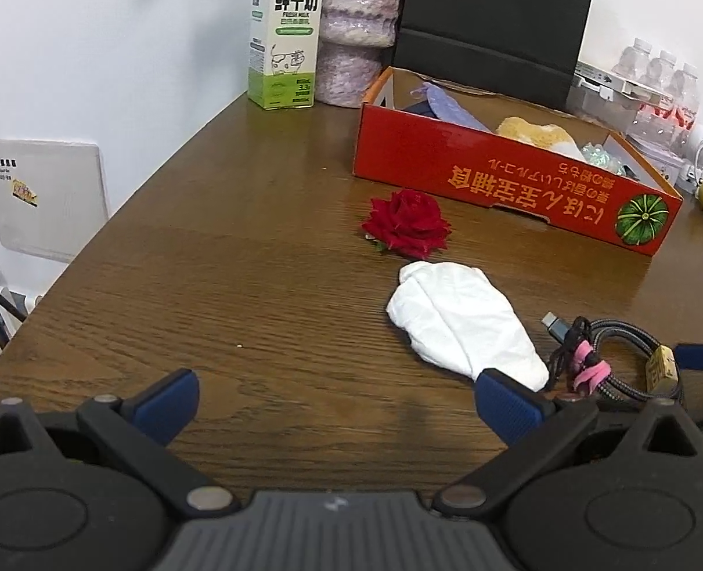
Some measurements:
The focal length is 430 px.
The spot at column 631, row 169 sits 434mm from the camera.
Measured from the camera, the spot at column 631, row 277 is 330mm away.
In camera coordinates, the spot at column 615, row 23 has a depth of 528mm.
